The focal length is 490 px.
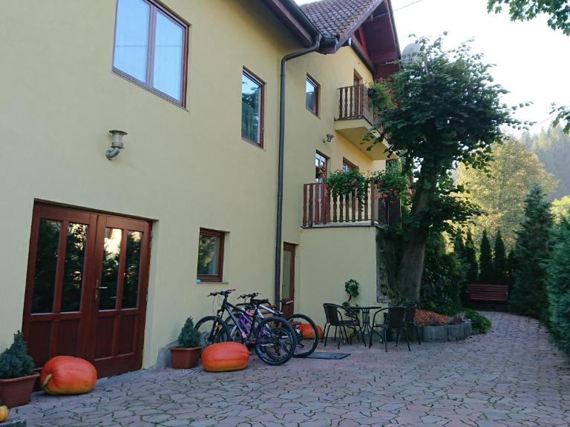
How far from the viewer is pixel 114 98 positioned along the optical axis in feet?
20.8

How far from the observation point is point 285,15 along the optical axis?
31.8ft

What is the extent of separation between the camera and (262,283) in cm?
954

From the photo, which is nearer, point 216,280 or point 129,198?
point 129,198

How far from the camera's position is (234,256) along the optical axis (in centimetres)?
871

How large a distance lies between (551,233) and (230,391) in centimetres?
577

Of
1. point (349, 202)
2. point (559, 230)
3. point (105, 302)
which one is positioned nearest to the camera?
point (105, 302)

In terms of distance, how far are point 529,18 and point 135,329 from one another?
866 centimetres

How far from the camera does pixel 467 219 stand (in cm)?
1173

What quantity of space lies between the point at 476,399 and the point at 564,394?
111 centimetres

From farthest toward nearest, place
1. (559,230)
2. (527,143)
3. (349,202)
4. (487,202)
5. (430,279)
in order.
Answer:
1. (527,143)
2. (487,202)
3. (430,279)
4. (349,202)
5. (559,230)

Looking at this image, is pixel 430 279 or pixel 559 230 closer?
pixel 559 230

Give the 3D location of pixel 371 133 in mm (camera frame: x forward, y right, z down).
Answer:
(13307, 2379, -2193)

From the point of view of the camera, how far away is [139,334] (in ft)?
22.4

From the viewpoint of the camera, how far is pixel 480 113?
10638 millimetres

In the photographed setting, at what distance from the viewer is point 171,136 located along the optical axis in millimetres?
7273

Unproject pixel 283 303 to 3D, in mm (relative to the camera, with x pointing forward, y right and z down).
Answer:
(9497, -29, 1745)

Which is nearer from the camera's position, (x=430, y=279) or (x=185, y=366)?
(x=185, y=366)

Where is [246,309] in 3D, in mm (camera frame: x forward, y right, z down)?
(7610, -583, 1483)

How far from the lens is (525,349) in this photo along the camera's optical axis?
8941 millimetres

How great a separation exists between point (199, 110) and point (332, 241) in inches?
166

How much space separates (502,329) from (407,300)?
3.19m

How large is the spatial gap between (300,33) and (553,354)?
7.91 m
